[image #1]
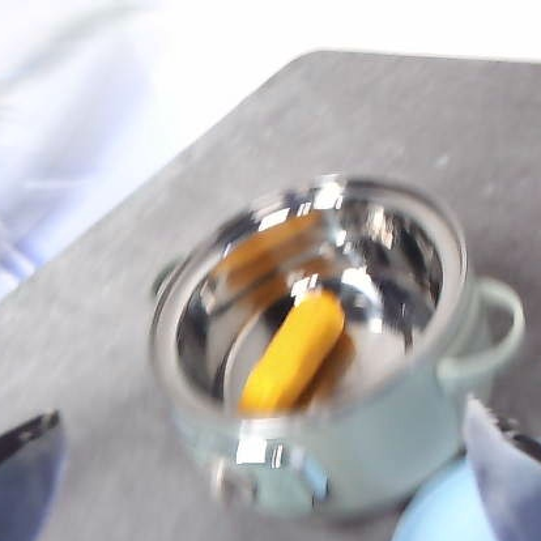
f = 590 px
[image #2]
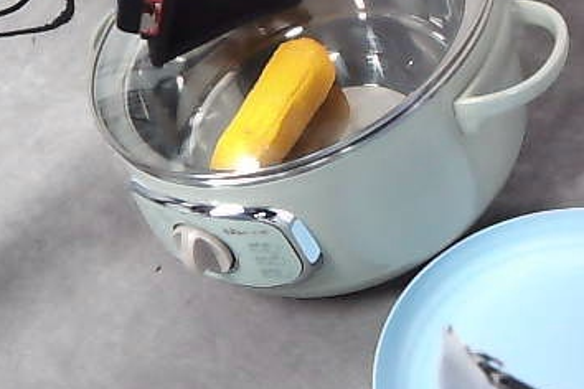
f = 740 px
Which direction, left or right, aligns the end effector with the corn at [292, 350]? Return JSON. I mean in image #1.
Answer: {"value": "right"}
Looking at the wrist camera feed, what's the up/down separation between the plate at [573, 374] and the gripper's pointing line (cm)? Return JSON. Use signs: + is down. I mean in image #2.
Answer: {"down_cm": 13.5}
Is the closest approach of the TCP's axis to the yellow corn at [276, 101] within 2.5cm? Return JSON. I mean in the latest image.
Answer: {"value": false}
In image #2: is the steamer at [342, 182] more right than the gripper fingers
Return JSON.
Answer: {"value": true}
